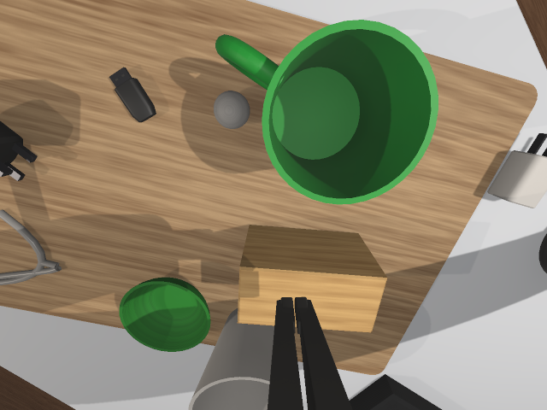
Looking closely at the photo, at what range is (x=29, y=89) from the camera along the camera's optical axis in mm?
201

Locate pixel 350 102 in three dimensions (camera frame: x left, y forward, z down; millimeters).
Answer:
(-60, 198, -80)

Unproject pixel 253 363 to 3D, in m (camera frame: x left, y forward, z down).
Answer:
(0.016, 0.199, 0.123)

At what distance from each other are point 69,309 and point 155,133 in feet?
0.736

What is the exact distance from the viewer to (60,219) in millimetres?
241

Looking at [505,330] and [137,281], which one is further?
[505,330]

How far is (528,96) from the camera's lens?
0.199 meters

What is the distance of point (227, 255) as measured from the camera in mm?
253

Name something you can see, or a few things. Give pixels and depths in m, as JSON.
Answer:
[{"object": "ball", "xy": [232, 109], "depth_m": 0.180}, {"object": "block", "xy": [311, 274], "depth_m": 0.176}, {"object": "cup", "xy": [237, 362], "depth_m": 0.200}, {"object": "mug", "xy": [344, 108], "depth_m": 0.200}, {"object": "bowl", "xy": [166, 314], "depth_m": 0.275}, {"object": "plug", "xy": [132, 96], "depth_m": 0.193}]

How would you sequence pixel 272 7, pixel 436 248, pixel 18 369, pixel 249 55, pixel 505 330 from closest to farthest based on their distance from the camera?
1. pixel 249 55
2. pixel 272 7
3. pixel 436 248
4. pixel 505 330
5. pixel 18 369

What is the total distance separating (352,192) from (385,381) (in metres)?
0.297

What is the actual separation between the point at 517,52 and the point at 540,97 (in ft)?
0.138

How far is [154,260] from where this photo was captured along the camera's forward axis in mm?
256

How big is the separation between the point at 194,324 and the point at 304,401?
19.0 cm

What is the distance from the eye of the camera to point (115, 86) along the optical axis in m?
0.193

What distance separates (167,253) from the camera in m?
0.253

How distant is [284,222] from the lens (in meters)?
0.240

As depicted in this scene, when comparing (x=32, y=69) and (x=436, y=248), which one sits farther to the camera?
(x=436, y=248)
